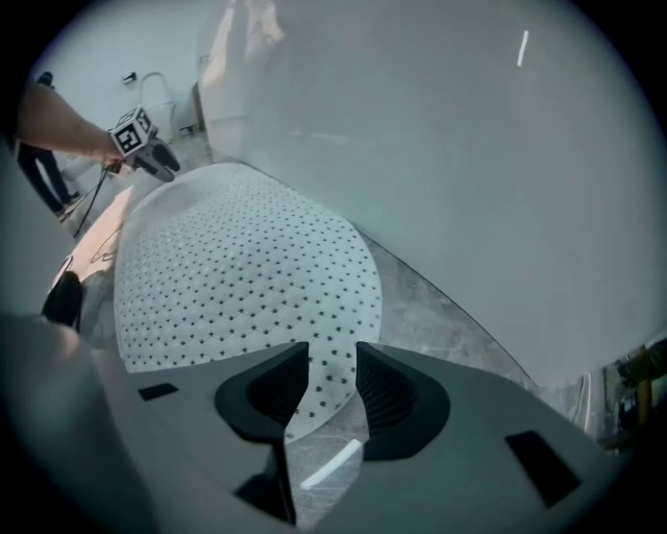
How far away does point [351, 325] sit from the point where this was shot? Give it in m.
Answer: 0.158 meters
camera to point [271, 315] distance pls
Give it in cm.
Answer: 15.5 centimeters
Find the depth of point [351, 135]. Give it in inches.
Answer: 6.9 inches
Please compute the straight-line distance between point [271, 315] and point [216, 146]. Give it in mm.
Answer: 796 millimeters
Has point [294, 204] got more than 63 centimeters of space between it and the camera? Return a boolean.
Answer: False
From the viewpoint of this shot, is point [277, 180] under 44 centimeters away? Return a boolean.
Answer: True
